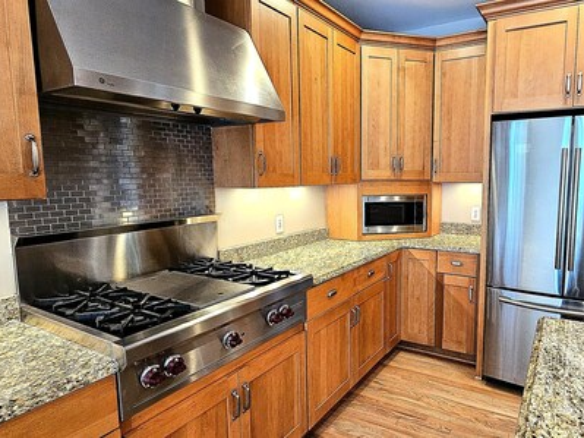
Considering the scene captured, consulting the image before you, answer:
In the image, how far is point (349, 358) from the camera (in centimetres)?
243

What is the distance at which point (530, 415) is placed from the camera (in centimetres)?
76

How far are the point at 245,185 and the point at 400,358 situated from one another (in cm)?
185

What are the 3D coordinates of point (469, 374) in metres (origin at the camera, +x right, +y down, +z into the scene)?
(1.26, 1.11, 2.71)

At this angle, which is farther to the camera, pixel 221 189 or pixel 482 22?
pixel 482 22

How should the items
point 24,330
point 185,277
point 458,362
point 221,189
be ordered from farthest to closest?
point 458,362, point 221,189, point 185,277, point 24,330

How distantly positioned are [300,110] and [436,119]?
121 cm

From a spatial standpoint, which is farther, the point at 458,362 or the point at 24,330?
the point at 458,362

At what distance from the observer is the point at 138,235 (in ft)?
6.66

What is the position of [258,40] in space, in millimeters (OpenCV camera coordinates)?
(-155, -891, 2073)

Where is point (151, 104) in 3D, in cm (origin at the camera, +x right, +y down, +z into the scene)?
(-53, -44, 168)

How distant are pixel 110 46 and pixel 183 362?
1059 millimetres

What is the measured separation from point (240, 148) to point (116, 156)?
57 centimetres

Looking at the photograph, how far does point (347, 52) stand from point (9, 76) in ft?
6.56

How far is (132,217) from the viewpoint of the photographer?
2025 millimetres

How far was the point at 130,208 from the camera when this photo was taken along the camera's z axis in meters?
2.01

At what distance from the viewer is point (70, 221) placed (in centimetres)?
181

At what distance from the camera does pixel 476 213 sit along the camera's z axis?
3.15 meters

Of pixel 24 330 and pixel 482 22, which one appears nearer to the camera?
pixel 24 330

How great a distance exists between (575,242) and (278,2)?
212cm

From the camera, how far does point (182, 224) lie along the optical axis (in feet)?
7.22

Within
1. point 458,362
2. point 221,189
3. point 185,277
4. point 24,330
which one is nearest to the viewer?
point 24,330

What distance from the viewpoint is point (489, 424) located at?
2.17m
